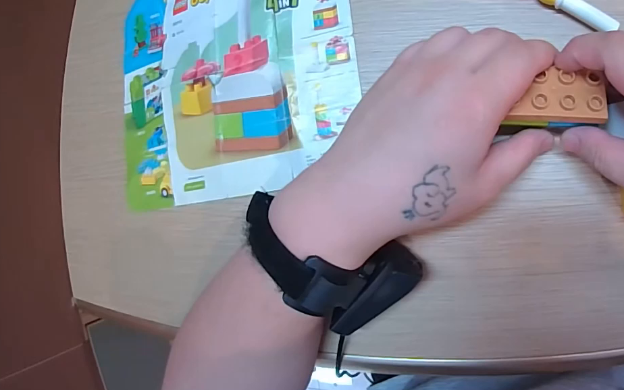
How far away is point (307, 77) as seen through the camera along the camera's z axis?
0.953ft

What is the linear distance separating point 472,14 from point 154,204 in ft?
1.00

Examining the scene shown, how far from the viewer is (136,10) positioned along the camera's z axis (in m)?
0.36

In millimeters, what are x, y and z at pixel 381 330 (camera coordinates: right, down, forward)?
(45, 96, 282)

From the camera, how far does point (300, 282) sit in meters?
0.22

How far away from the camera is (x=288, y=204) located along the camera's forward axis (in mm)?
224

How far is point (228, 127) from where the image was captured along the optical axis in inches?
12.66

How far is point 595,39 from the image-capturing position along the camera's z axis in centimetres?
15.2

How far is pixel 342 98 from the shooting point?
284mm

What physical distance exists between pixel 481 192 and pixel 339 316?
121 mm

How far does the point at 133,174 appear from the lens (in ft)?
1.21

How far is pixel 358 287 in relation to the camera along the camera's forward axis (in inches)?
9.58

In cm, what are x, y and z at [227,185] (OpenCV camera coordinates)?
(-6.8, -0.6, 32.5)

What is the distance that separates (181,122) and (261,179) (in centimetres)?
9.4

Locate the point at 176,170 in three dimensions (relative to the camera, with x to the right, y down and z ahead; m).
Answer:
(-0.119, -0.019, 0.346)

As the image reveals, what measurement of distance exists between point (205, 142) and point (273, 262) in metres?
0.15
